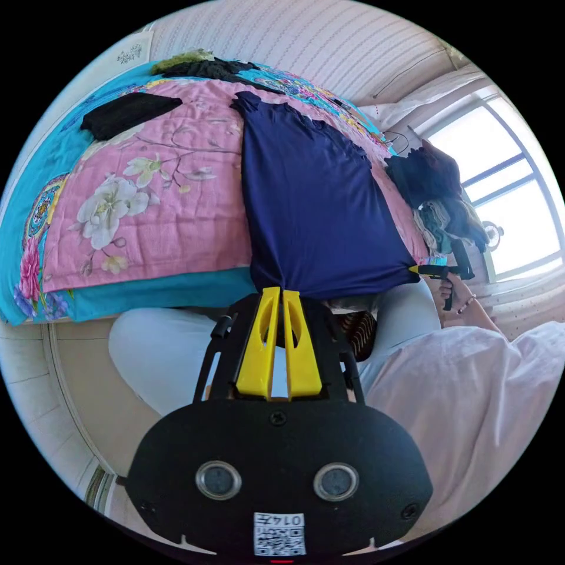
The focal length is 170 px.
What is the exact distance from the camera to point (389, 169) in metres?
0.597

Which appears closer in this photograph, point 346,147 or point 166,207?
point 166,207

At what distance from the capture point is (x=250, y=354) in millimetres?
72

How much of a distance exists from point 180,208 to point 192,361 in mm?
211

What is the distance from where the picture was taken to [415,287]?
0.385 metres

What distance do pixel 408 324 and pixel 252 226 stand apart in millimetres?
372

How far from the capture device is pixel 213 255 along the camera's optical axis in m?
0.217

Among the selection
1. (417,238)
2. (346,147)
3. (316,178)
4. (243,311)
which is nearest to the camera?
(243,311)

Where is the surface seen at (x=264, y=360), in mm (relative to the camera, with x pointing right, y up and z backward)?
(-9, -33, -70)

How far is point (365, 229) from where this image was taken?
1.141 feet

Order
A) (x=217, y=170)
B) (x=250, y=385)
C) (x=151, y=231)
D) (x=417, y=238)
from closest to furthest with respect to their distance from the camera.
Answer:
1. (x=250, y=385)
2. (x=151, y=231)
3. (x=217, y=170)
4. (x=417, y=238)

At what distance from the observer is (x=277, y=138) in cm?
29.5

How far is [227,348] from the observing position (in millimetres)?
74

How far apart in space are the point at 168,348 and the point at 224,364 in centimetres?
18.4

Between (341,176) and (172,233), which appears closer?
(172,233)

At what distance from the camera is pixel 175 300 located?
0.736 feet

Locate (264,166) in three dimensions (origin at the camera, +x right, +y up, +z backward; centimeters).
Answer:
(-3.8, 22.5, -25.7)

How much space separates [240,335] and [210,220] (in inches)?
7.62

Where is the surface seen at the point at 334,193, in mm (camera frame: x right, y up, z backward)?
(112, 214, -332)

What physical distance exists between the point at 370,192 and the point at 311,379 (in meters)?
0.537

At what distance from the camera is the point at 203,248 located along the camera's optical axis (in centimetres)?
20.8

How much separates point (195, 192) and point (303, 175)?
0.220 meters

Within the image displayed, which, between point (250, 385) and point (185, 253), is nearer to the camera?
point (250, 385)
